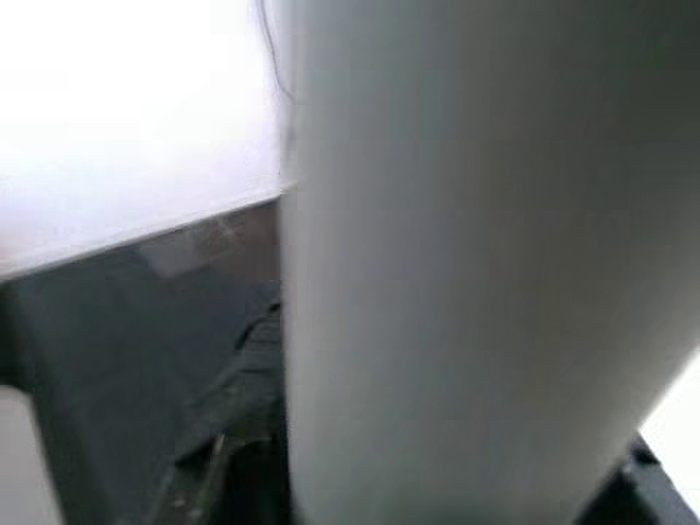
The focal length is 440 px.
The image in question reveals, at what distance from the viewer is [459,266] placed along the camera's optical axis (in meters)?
0.048

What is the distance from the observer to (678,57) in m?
0.039

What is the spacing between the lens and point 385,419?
0.059m

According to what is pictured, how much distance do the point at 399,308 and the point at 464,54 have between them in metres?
0.028

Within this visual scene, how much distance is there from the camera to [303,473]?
63 millimetres

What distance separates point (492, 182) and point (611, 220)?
0.013 m

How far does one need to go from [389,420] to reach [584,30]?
4.9 centimetres

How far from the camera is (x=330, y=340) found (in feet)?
0.190

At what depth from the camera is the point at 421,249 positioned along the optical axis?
48 millimetres

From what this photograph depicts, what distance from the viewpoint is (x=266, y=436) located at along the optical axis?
6.1cm

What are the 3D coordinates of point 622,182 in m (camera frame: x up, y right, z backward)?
(0.008, 0.026, -0.043)

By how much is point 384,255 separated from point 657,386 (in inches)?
1.64

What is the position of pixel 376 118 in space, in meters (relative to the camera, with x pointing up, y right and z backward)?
(0.014, 0.002, -0.044)

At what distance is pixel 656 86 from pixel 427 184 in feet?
0.073

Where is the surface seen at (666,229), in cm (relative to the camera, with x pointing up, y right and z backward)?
(0.3, 3.3, -4.6)

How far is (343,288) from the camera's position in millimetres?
54

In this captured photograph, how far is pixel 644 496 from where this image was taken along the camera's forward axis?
0.061 metres

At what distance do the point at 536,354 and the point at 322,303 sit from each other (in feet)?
0.087
